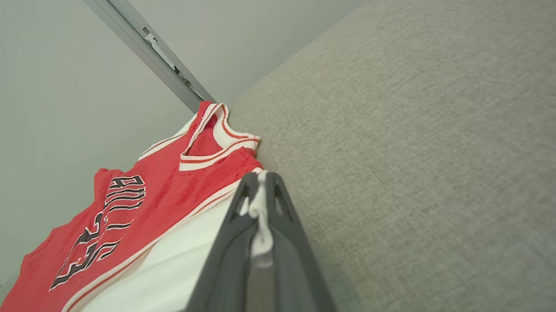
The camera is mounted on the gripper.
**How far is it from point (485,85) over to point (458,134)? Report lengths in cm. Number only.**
3.9

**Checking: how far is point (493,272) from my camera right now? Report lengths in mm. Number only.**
102

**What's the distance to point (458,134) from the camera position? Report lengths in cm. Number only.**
14.8

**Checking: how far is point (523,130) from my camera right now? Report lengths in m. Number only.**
0.131

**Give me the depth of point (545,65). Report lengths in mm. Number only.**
146

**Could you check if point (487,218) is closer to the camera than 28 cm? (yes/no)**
yes

